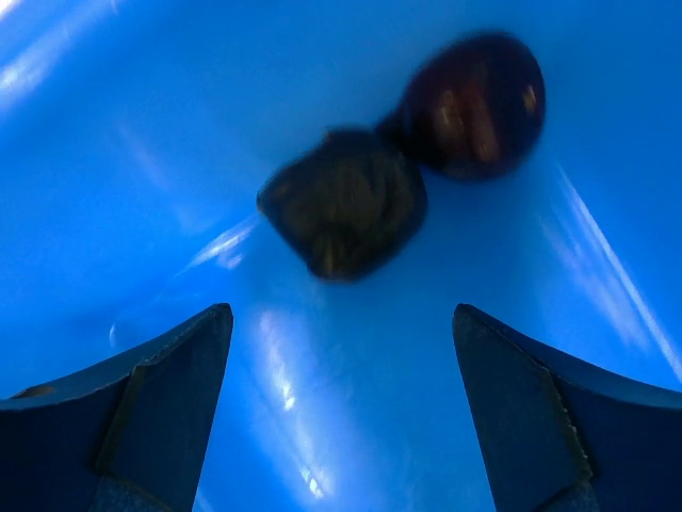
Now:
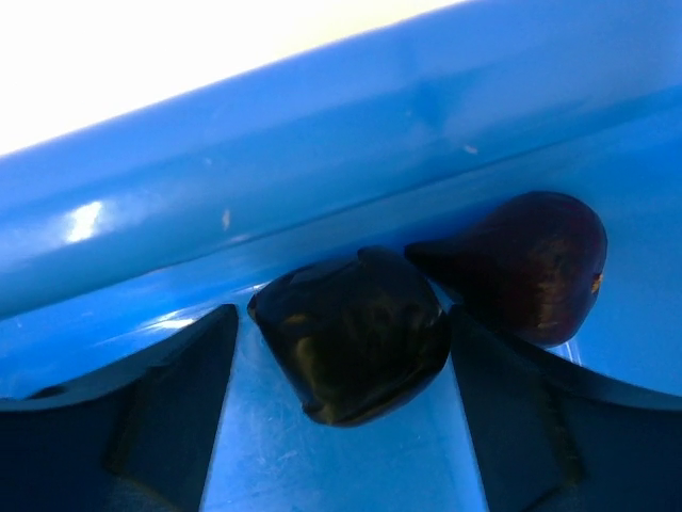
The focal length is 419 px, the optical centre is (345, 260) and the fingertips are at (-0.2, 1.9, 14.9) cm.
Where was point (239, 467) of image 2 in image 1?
[296, 362]
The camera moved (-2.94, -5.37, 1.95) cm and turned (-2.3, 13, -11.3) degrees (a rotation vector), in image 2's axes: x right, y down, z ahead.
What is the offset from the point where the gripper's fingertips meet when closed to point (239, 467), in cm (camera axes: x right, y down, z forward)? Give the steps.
Same point in image 1: (296, 362)
Lens distortion: small
Without the rotation = (296, 362) rotated by (2.3, -13, 11.3) degrees = (178, 328)
Parallax in y = 328 − 467 = -139 px
Pixels from centre = 328 − 260 = 68 px
Depth = (focal length × move down − pixels from centre × move ahead) ÷ parallax = (419 × (-5.37) − 68 × 1.95) ÷ (-139) = (-2250.03 − 132.6) ÷ (-139) = -2382.63 ÷ (-139) = 17.1 cm
Right of the camera = (x − centre x) × depth ÷ focal length = (239 − 345) × 17.1 ÷ 419 = -4.3 cm
Down from the camera = (y − centre y) × depth ÷ focal length = (467 − 260) × 17.1 ÷ 419 = 8.4 cm
Offset = (right, down, depth) − fingertips = (-4.3, 8.4, 17.1) − (-0.2, 1.9, 14.9) = (-4.1, 6.5, 2.2) cm
If I closed now, would that point be between the fingertips? no
